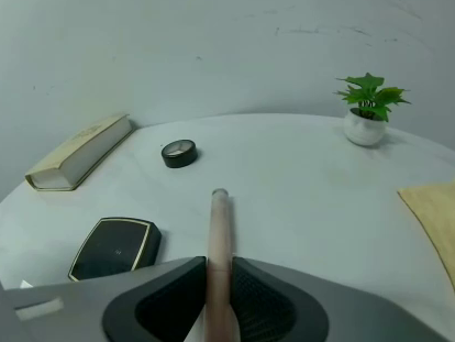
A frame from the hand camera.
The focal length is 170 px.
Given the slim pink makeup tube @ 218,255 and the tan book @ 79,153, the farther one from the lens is the tan book.
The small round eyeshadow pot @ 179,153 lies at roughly 21.2 centimeters from the camera.
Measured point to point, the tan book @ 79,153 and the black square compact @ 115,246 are 22.1 centimeters apart.
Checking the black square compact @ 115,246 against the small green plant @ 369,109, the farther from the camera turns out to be the small green plant.
